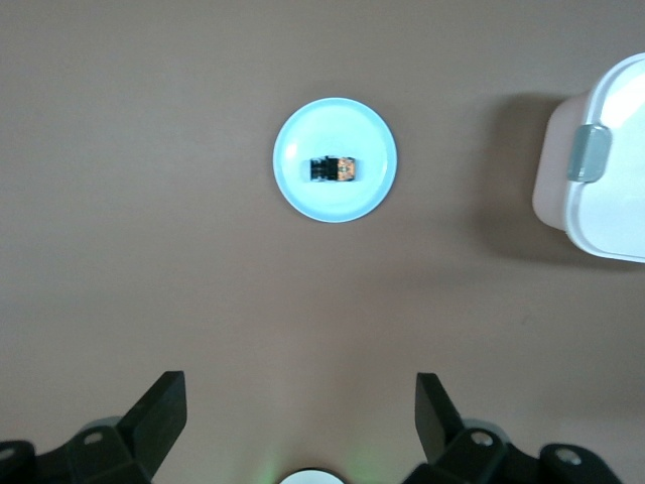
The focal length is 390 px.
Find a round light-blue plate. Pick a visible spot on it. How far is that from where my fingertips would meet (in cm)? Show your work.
Where the fingertips would meet: pixel (301, 394), depth ≈ 16.4 cm
Round light-blue plate: pixel (333, 126), depth ≈ 59.2 cm
Forward = object depth - fingertip depth = 59.2 - 16.4 = 42.8 cm
Right of the fingertips ≈ 2.2 cm
Down from the fingertips ≈ -24.4 cm
Straight-line distance = √(forward² + right² + down²) = √(42.8² + 2.2² + (-24.4)²) = 49.3 cm
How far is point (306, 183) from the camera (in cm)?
60.9
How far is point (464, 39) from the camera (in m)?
0.574
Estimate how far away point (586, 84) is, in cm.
58.3
